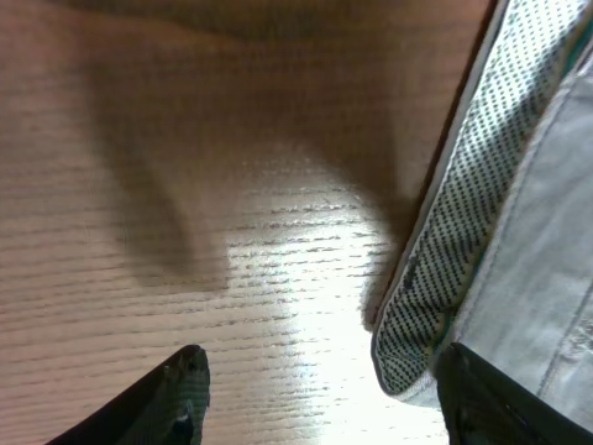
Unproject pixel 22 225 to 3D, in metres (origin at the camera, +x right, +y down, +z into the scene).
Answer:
(-0.069, 0.001, 0.106)

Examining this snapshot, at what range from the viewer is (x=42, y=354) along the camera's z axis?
12.2 centimetres

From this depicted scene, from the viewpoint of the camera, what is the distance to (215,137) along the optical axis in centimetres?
10.0

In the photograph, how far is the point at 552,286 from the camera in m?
0.120

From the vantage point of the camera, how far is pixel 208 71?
9.4cm

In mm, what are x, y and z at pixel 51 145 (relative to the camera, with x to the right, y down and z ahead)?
(-58, -18, 98)

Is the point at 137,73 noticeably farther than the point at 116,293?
No

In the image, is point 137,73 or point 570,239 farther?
point 570,239

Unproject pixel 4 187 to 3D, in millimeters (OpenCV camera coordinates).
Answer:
(-71, -9, 102)

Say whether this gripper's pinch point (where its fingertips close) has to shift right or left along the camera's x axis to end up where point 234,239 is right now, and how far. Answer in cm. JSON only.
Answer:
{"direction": "left", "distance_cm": 2.2}

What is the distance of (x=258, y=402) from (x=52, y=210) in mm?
85

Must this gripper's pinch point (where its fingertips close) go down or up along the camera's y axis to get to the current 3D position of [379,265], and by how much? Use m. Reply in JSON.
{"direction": "up", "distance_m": 0.022}

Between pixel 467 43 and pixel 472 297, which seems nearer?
pixel 467 43

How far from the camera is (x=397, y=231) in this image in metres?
0.112

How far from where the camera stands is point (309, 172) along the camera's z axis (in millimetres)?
104

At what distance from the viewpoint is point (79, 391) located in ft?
0.421

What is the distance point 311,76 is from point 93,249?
0.072 meters

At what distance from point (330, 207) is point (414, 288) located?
0.115 feet

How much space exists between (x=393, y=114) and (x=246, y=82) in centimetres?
3.7

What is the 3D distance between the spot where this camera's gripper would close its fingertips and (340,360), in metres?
0.037

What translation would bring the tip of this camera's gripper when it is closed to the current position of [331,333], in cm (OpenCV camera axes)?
(0.5, 0.0, 2.9)

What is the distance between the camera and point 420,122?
0.100 meters

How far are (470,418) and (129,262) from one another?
91 millimetres

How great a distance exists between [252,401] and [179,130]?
0.090 metres

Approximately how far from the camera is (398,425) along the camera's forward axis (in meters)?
0.142
